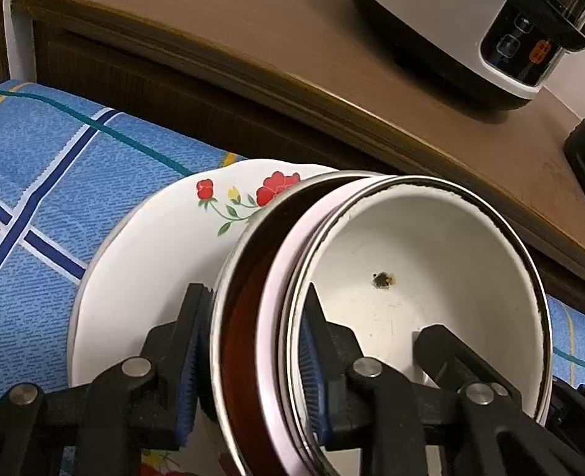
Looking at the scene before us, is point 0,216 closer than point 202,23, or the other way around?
point 0,216

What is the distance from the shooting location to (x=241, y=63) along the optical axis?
20.4cm

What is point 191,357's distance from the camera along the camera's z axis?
0.084 meters

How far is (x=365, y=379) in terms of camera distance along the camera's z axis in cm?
7.9

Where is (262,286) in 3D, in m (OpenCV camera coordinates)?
(-0.007, 0.011, 0.088)

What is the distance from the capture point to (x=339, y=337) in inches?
3.67

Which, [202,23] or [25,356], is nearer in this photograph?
[25,356]

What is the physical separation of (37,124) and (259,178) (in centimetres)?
13.0

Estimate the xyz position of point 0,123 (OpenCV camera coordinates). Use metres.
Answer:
(-0.164, -0.061, 0.160)

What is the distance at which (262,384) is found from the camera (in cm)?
7.7

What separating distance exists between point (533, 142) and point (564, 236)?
0.119 meters

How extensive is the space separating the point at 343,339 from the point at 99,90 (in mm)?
245

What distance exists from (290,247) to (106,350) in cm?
6.9

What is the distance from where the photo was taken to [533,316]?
11.9 cm

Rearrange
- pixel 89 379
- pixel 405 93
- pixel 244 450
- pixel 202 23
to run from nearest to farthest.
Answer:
pixel 244 450 < pixel 89 379 < pixel 202 23 < pixel 405 93

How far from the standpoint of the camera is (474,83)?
0.815 ft

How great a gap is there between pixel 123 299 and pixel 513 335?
144 mm

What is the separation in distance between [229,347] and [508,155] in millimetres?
284

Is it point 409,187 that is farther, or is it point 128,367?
point 409,187

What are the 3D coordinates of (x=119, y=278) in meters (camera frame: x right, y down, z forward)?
(-0.059, 0.015, 0.120)

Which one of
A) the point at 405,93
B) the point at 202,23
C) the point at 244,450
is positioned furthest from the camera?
the point at 405,93

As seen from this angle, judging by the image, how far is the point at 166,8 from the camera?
203 millimetres

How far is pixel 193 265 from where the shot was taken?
14.3cm
